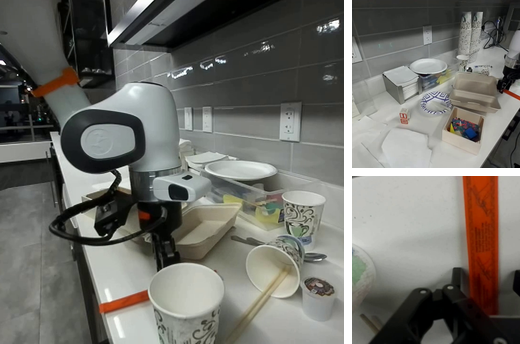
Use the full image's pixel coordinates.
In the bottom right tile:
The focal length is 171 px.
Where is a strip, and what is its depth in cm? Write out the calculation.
Location: (483, 236)
Opposite edges: (467, 245), (498, 245)
Span in pixels = 498 − 467 = 31 px
Actual span ≈ 2.7 cm
Depth = focal length × actual span ÷ span in pixels = 171 × 2.7 ÷ 31 = 14.9 cm
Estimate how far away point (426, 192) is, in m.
0.137
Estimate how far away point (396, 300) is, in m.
0.180
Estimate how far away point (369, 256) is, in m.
0.162
